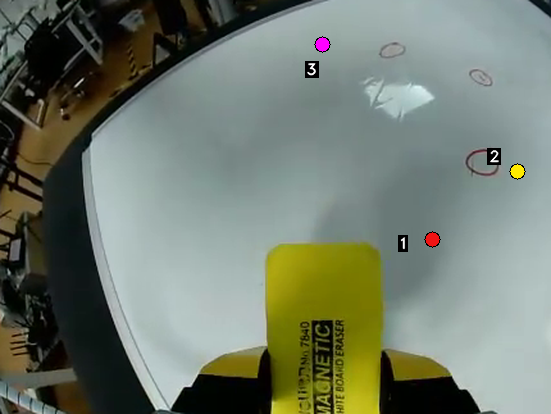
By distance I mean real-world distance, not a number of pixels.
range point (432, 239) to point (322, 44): 23.7 centimetres
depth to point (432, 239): 17.1 centimetres
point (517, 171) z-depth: 16.8 centimetres
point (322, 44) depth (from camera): 26.4 centimetres
